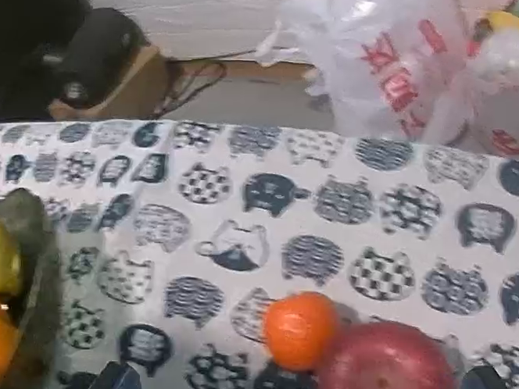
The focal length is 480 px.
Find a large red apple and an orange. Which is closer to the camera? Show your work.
Large red apple: at (385, 381), depth ≈ 21.9 cm
Orange: at (298, 325), depth ≈ 25.8 cm
Depths: 21.9 < 25.8
Closer to the camera: large red apple
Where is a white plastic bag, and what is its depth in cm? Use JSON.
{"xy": [385, 39], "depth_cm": 64.4}
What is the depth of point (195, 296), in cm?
31.8
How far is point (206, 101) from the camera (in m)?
1.00
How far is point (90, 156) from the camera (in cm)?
40.8
